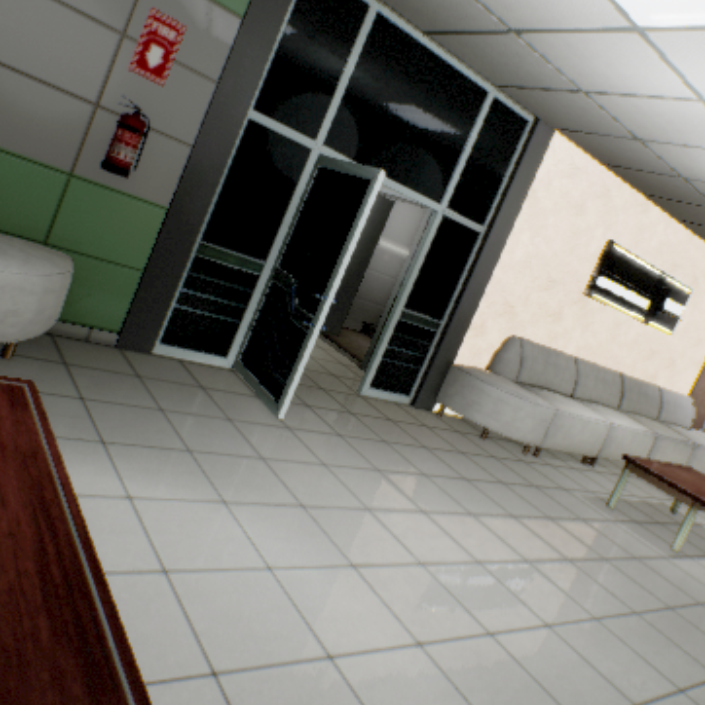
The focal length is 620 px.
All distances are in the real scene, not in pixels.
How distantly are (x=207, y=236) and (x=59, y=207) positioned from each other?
3.65 feet

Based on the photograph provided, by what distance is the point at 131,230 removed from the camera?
442cm

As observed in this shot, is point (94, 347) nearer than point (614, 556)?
Yes

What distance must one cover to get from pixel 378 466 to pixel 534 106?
3.77 metres

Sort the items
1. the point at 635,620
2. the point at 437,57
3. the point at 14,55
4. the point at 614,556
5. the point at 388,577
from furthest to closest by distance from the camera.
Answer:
the point at 437,57 → the point at 614,556 → the point at 635,620 → the point at 14,55 → the point at 388,577

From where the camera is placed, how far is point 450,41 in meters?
5.01

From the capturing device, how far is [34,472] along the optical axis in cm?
180

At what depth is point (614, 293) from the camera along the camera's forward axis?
812 centimetres

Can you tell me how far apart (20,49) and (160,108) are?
0.92 m

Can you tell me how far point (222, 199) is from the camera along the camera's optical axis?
475 cm

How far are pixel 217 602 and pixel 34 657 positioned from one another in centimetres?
131

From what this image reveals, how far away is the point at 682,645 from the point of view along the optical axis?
157 inches

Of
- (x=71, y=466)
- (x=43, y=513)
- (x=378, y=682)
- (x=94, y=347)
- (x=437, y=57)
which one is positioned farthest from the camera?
(x=437, y=57)

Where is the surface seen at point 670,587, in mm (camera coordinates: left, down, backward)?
(-2314, 1667, -4866)

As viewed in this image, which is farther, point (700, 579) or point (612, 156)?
point (612, 156)

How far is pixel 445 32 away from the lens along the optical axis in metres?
4.88

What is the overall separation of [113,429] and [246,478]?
774 mm

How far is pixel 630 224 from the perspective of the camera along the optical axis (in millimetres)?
7871

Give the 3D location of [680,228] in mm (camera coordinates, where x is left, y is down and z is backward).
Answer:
(-4533, -1756, -8590)

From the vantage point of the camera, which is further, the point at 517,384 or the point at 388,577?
the point at 517,384

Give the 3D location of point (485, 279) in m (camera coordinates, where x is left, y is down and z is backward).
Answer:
(-1.43, -0.82, -6.68)

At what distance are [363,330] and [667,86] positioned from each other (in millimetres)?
6527

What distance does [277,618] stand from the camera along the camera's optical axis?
2.58 m
